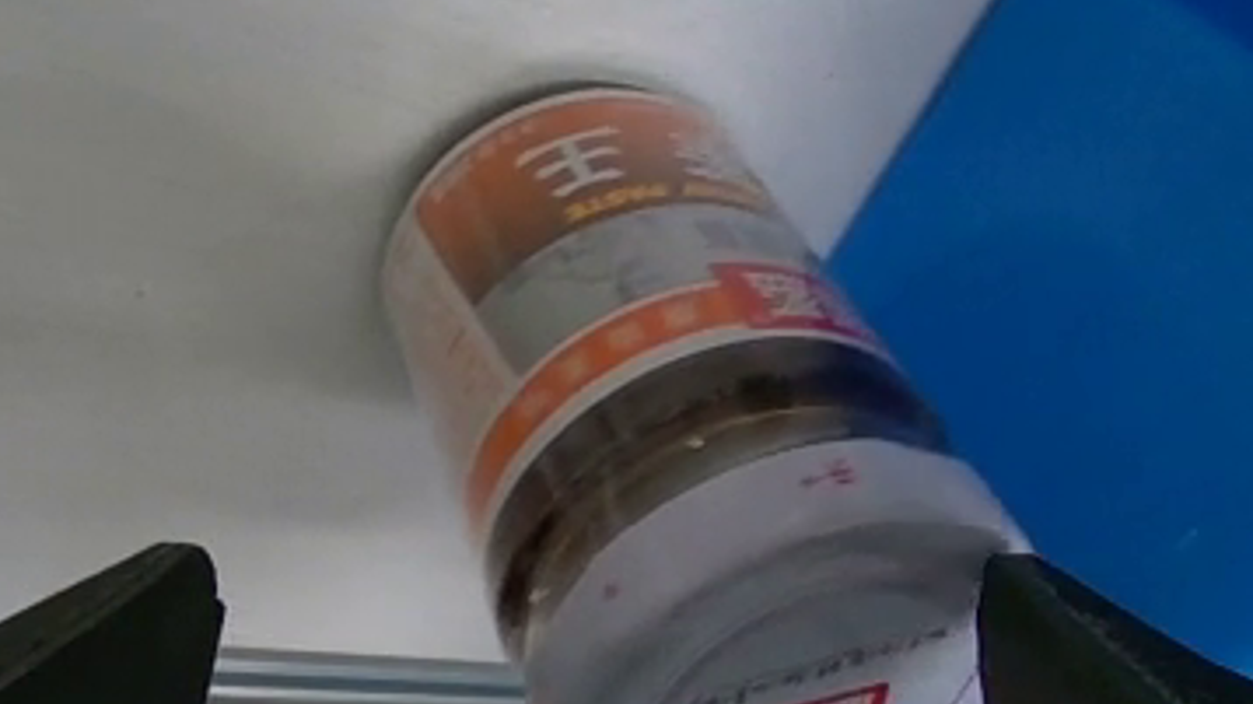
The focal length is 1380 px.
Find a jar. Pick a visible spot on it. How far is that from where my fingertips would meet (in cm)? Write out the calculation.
Where the fingertips would meet: at (588, 581), depth: about 14.9 cm
Jar: at (684, 523), depth: about 14.2 cm
Ahead = object depth - fingertip depth = 14.2 - 14.9 = -0.7 cm
Right of the fingertips: about 1.0 cm
Down from the fingertips: about -0.7 cm
Distance = sqrt(ahead^2 + right^2 + down^2) = sqrt((-0.7)^2 + 1.0^2 + (-0.7)^2) = 1.4 cm
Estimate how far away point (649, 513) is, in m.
0.144
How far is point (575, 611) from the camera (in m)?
0.146
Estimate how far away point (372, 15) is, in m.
0.186
